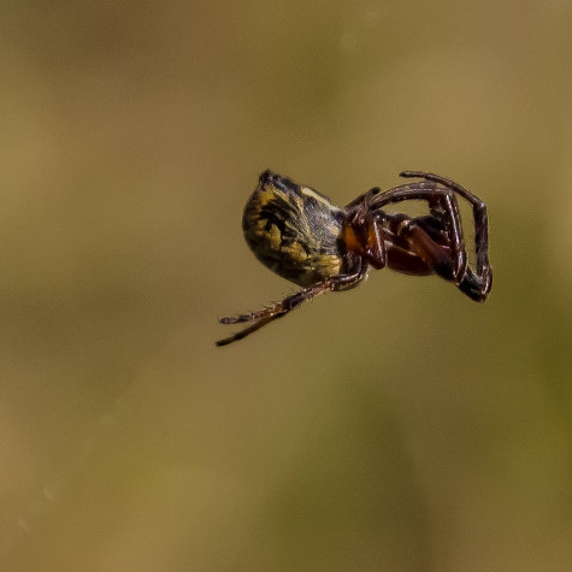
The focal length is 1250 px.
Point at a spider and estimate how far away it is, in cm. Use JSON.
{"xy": [358, 240], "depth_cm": 5.8}
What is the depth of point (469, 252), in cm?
5.9
